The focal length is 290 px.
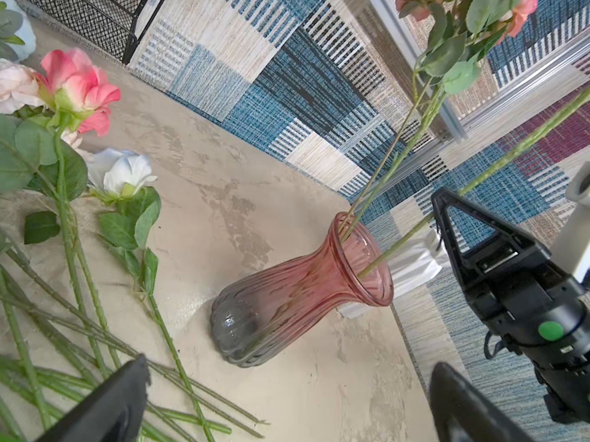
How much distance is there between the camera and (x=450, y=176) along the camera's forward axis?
869 millimetres

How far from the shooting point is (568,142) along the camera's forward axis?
2.293ft

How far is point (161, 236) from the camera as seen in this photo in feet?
1.29

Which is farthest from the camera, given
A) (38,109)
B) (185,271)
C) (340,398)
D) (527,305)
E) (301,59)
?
(301,59)

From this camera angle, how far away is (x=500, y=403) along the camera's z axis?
68.0 cm

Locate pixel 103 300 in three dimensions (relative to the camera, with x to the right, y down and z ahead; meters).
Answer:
(-0.199, 0.077, 0.304)

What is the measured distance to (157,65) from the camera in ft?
1.76

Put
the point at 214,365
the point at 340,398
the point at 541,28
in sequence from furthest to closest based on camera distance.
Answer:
1. the point at 541,28
2. the point at 340,398
3. the point at 214,365

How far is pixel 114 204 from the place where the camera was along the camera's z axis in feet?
1.17

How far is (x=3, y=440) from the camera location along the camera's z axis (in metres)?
0.19

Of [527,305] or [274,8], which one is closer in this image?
[527,305]

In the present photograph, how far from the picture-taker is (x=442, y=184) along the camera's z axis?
87.8 cm

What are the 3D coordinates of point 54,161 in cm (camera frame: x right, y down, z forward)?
(-23.3, -5.4, 27.8)

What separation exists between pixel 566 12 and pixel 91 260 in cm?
100.2

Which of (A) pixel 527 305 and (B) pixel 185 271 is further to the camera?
(B) pixel 185 271

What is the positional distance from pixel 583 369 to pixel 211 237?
0.42 metres

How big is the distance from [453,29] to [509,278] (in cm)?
22.4

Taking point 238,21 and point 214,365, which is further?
point 238,21

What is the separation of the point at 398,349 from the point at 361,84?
0.61 m

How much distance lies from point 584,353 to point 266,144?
661 millimetres

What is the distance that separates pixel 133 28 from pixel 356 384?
0.67m

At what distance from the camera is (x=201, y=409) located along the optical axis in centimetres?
32.6

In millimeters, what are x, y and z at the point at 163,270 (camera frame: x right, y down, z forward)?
(-167, 58, 371)
